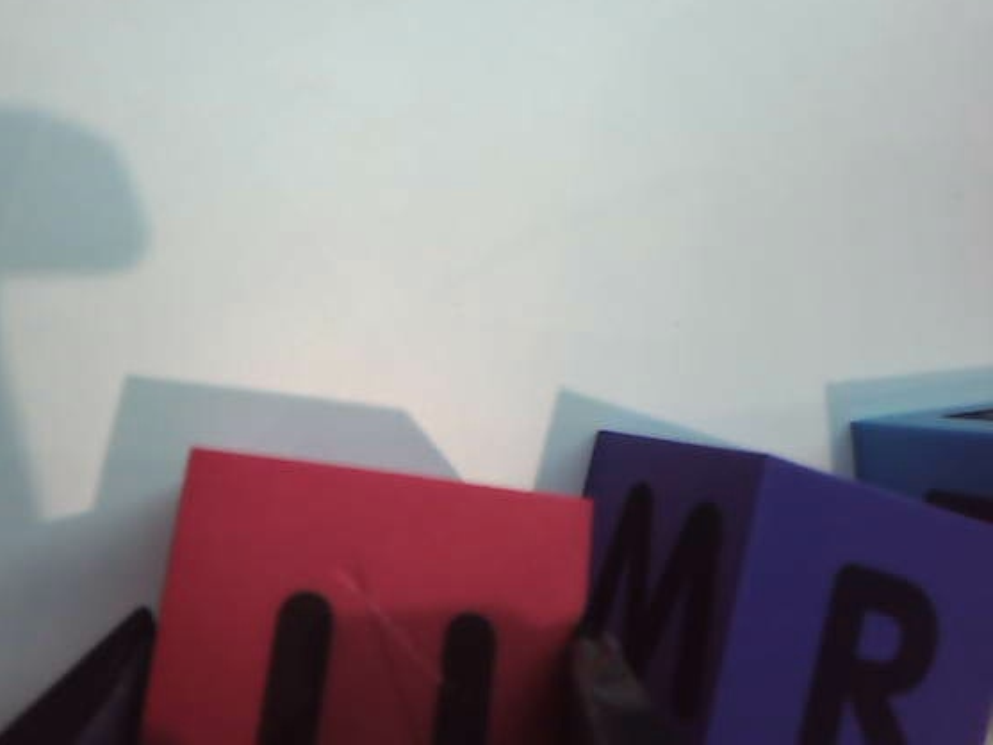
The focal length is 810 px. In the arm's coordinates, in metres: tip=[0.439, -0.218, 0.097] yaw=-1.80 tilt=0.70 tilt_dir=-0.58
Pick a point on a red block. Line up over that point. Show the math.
Red block: at (428, 594)
Where the gripper would land: (351, 633)
Error right in the image ~ 0.009 m
Error up in the image ~ 0.005 m
Image right, in the arm's axes = (cos(yaw), sin(yaw)) = (cos(-1.80), sin(-1.80)) = (-0.227, -0.974)
Image up, in the arm's axes = (-sin(yaw), cos(yaw)) = (0.974, -0.227)
Move = error right * image right + error up * image up = 0.009 * (-0.227, -0.974) + 0.005 * (0.974, -0.227) = (0.003, -0.010) m
Goal = tip + move = (0.439, -0.218) + (0.003, -0.010) = (0.442, -0.228) m
Distance to move = sqrt(0.003**2 + (-0.010)**2) = 0.010 m
Lined up before the move (within 0.02 m)? 0.010 < 0.02, so yes
